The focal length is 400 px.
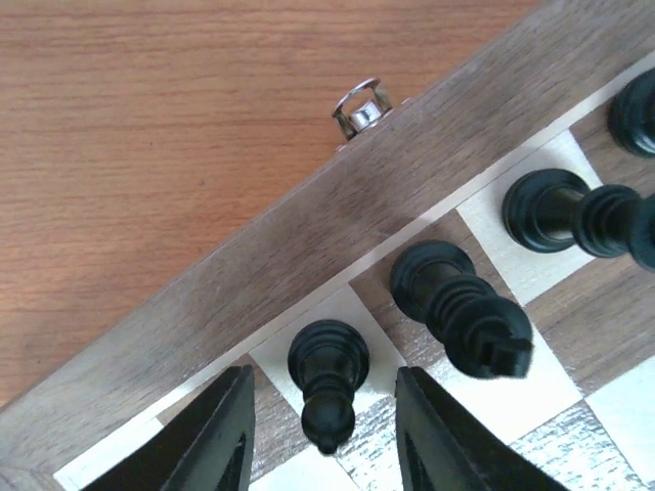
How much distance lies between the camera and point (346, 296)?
0.097 m

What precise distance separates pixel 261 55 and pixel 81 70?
0.170ft

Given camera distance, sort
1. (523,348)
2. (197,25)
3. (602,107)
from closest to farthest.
(523,348) < (602,107) < (197,25)

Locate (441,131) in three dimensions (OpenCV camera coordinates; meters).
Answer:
(0.027, -0.026, 0.090)

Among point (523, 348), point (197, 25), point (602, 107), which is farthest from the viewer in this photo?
point (197, 25)

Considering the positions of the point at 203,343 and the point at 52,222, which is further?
the point at 52,222

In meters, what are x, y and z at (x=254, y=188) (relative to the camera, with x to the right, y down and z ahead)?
(-0.020, -0.017, 0.118)

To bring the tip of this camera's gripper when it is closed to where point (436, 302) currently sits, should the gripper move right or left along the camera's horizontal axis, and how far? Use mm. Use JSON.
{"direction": "right", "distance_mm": 19}

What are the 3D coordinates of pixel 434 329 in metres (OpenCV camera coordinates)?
(0.019, 0.014, 0.069)

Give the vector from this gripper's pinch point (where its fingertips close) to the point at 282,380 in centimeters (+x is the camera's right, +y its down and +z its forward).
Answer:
(-1.1, -0.1, 0.5)

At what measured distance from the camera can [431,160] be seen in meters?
0.091

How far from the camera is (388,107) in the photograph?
4.07 inches

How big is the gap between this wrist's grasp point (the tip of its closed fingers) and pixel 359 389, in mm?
10

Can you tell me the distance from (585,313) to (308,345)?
6.8 cm

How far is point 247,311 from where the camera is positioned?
0.098 meters

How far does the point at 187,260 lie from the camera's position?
0.122 metres

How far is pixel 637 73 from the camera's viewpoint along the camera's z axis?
0.087m

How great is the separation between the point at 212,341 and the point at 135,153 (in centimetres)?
6.0

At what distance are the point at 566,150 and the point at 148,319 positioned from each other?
0.107 m

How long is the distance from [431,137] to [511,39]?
27 millimetres

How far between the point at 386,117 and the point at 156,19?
2.83 inches

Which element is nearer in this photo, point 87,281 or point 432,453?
point 432,453

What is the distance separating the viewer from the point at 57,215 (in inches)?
4.72

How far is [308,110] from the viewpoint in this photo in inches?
4.48

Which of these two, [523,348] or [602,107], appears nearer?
[523,348]

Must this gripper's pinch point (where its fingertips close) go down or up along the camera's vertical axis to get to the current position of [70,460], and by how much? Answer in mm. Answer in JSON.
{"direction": "down", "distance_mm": 22}

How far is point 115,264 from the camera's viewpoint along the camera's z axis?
0.122 metres
